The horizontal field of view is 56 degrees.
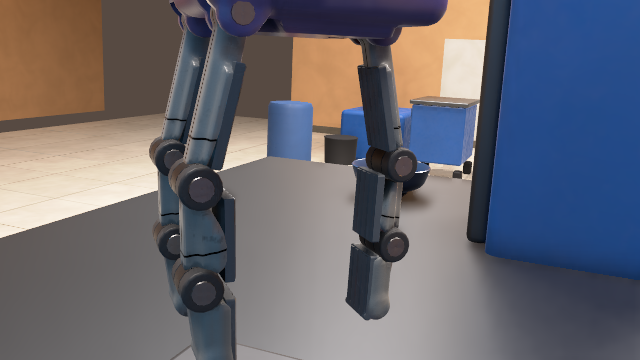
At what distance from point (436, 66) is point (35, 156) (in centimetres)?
499.2

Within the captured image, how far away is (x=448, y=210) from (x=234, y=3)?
85.8 cm

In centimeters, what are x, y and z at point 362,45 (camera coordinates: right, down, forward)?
(1.8, -5.6, 25.0)

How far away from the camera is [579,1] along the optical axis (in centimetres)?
68.8

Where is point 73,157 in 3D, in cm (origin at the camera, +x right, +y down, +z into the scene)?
(-249.4, -22.8, 605.8)

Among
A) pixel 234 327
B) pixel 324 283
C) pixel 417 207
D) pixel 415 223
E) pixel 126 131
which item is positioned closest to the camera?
pixel 234 327

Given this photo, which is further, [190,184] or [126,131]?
[126,131]

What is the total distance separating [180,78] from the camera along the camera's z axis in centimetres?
24.3

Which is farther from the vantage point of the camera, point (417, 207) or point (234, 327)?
point (417, 207)

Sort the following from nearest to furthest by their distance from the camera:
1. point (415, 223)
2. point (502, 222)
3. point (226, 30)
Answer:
point (226, 30) → point (502, 222) → point (415, 223)

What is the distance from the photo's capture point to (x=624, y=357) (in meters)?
0.524

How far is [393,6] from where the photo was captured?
0.206 meters

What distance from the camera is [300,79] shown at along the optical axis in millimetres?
8760

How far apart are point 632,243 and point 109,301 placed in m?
0.593

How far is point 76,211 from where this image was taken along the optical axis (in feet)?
13.581

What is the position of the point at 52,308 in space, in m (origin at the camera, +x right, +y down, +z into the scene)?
(-0.254, 0.122, 0.569)

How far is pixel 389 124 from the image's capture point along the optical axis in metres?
0.249

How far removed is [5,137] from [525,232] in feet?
24.610

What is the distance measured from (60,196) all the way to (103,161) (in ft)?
4.759

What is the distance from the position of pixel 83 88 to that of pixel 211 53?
1054.3cm

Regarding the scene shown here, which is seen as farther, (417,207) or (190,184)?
(417,207)

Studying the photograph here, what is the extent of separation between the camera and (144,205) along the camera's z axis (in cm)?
94.7

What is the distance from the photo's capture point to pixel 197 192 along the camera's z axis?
7.64 inches
